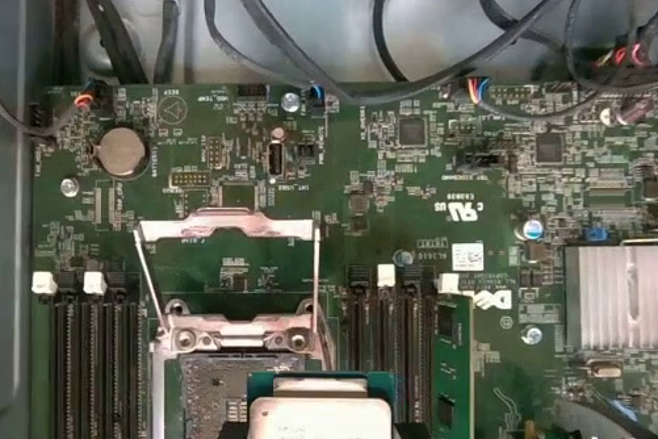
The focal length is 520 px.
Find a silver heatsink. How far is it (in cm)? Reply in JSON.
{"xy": [624, 299], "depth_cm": 20.6}
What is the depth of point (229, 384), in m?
0.212
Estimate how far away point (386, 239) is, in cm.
21.9
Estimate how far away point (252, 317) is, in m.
0.218
